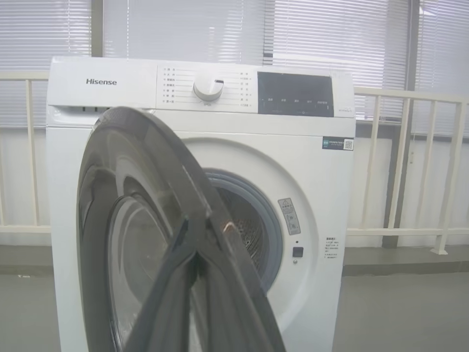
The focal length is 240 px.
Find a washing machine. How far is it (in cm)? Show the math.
Pixel: (259, 119)
Endpoints: (50, 204), (348, 204)
Apparent size = 348 − 50 = 298 px
Actual size ≈ 55.3 cm
Depth = focal length × actual size / apparent size = 240 × 55.3 / 298 = 44.5 cm
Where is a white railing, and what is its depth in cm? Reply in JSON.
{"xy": [441, 231], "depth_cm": 120.6}
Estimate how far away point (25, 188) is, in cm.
111.2
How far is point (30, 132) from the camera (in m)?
1.038
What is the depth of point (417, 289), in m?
1.067
